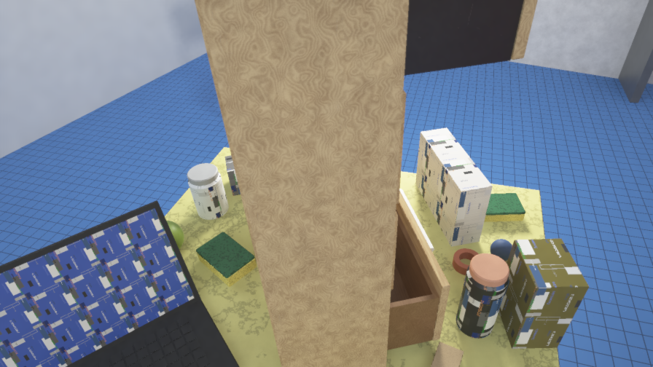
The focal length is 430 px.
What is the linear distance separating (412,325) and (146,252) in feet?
1.49

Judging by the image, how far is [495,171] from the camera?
233.0 centimetres

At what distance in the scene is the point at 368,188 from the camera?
43.8 cm

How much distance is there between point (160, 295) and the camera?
75.0 cm

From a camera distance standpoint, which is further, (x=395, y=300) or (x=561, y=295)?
(x=395, y=300)

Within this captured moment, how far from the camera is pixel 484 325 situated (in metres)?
0.68

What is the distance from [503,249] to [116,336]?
70.9 cm

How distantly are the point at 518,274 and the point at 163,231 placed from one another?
58.0 cm

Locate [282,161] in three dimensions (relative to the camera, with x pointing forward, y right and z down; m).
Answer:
(0.396, -0.041, -0.021)

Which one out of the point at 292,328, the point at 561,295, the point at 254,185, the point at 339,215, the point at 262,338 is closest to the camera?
the point at 254,185

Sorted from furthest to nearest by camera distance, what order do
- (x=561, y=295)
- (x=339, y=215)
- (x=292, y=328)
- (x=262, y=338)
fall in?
(x=262, y=338) > (x=561, y=295) > (x=292, y=328) > (x=339, y=215)

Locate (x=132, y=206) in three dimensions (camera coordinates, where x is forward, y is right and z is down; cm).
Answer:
(227.0, -103.1, 12.2)

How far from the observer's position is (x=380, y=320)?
0.59 m

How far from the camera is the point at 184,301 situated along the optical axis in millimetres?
776

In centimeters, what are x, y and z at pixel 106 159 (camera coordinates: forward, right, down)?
(263.1, -135.2, -14.6)

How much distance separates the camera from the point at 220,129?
9.297ft

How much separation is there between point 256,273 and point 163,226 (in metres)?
0.21

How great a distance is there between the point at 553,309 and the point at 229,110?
551 millimetres

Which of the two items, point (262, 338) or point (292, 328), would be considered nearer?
point (292, 328)

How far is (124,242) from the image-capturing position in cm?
70.0

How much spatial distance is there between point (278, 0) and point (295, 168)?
15.2 centimetres

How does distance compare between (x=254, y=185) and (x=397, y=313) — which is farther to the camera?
(x=397, y=313)

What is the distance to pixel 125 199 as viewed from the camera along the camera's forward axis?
2.32m
